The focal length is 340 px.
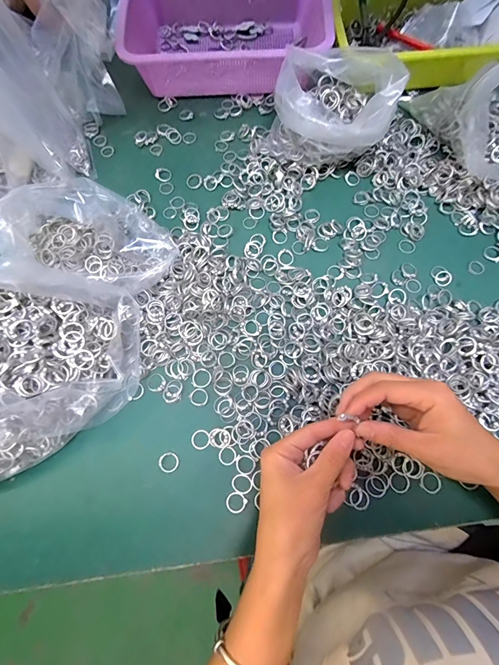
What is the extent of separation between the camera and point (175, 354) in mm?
403

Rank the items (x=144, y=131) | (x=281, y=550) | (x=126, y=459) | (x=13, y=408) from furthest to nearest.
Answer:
1. (x=144, y=131)
2. (x=126, y=459)
3. (x=13, y=408)
4. (x=281, y=550)

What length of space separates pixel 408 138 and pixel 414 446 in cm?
44.5

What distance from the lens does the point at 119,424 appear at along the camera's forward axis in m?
0.386

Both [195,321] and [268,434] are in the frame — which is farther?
[195,321]

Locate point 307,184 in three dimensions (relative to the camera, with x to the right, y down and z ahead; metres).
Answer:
(0.082, -0.210, 0.485)

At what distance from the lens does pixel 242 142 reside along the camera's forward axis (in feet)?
1.666

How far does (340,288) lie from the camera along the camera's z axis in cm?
42.5

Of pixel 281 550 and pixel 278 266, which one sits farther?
pixel 278 266

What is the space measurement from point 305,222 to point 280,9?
487 millimetres

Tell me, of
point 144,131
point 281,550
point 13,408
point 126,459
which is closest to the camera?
point 281,550

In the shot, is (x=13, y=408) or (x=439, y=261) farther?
(x=439, y=261)

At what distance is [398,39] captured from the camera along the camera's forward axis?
536 millimetres

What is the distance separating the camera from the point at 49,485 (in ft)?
1.215

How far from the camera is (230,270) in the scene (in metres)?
0.434

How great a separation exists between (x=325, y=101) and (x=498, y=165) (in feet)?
0.780

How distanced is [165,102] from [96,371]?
43.8 cm

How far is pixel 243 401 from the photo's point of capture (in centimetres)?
38.5

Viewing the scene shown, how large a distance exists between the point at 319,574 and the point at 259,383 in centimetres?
22.6

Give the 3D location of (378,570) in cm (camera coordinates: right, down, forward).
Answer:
(12.2, 22.4, 32.3)

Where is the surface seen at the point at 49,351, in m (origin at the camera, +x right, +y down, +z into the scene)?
(-0.192, 0.018, 0.329)

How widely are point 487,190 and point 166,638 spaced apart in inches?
48.94

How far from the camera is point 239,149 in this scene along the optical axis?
0.503 m
